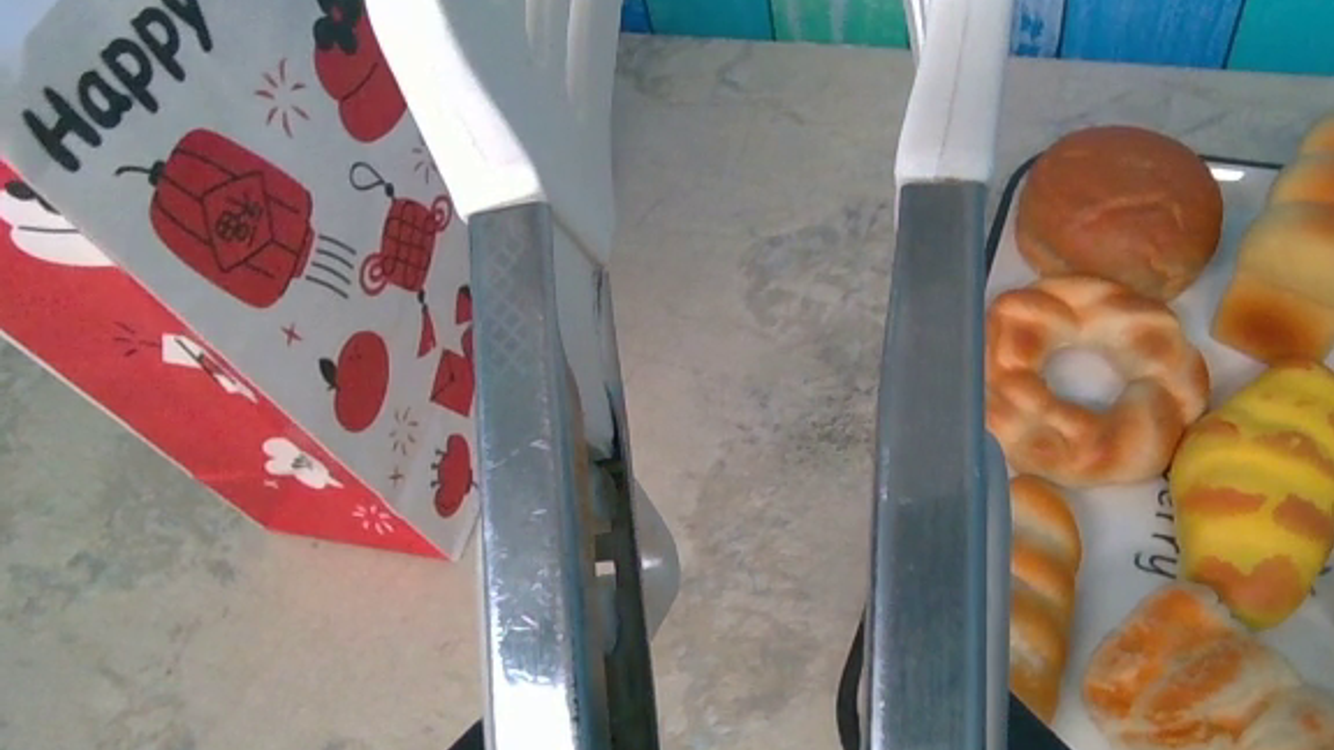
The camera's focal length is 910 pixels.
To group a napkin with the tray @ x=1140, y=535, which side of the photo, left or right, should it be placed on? Right.
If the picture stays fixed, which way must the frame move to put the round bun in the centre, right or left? Right.
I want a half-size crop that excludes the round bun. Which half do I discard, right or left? Right.
